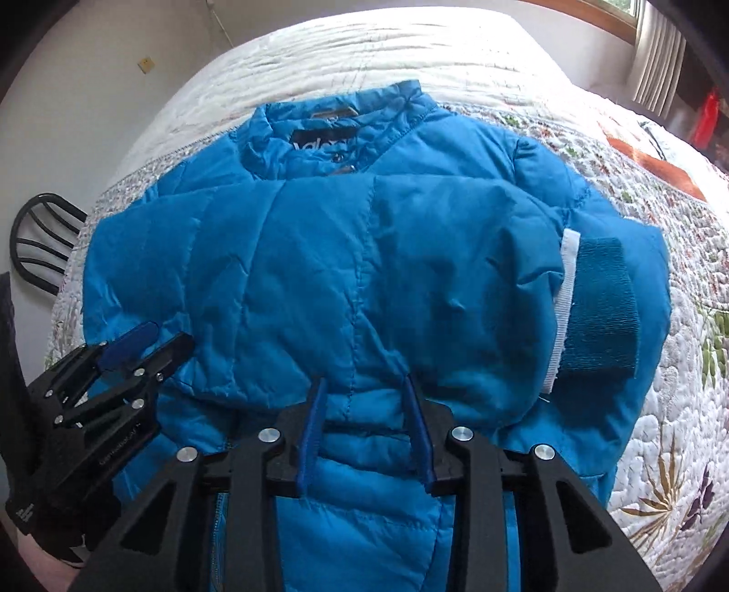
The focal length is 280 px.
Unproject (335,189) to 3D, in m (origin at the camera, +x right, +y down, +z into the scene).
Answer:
(-0.016, -0.065, 0.141)

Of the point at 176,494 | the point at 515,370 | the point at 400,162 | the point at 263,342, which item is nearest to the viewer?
the point at 176,494

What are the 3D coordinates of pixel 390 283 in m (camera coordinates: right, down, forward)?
(0.011, -0.012, 0.122)

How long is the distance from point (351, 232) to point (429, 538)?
0.509ft

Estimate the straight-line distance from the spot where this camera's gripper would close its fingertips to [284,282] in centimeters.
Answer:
6.5

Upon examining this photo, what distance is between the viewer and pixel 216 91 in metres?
0.381

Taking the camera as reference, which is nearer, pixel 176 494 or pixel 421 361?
pixel 176 494

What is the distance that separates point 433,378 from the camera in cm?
11.4

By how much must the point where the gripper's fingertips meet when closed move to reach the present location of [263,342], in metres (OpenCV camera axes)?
(-0.052, -0.020, 0.004)

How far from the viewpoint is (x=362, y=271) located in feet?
0.417

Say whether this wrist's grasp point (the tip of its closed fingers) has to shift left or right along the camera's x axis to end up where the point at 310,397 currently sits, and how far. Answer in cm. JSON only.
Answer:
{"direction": "left", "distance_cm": 2.1}

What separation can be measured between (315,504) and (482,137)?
253 mm

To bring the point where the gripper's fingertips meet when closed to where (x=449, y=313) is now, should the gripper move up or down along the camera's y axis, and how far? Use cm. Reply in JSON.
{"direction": "up", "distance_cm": 3.5}

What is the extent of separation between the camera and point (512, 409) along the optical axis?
100 millimetres

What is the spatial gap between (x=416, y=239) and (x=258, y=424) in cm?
12.9

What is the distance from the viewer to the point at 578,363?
0.332 feet

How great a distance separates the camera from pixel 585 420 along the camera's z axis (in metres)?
0.097

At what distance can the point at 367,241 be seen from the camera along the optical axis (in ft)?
0.423

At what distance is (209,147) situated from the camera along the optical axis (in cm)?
23.0

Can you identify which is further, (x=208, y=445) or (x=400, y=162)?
(x=400, y=162)

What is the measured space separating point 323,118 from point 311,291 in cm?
19.1

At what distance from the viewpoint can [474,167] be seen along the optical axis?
0.514 ft

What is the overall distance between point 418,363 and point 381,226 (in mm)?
65

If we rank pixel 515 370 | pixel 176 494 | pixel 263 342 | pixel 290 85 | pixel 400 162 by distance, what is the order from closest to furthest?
1. pixel 176 494
2. pixel 515 370
3. pixel 263 342
4. pixel 400 162
5. pixel 290 85

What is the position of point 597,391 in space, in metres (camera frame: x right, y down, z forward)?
(0.115, 0.040, 0.099)

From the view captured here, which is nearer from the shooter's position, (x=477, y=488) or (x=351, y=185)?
(x=477, y=488)

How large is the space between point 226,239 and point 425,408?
0.475 ft
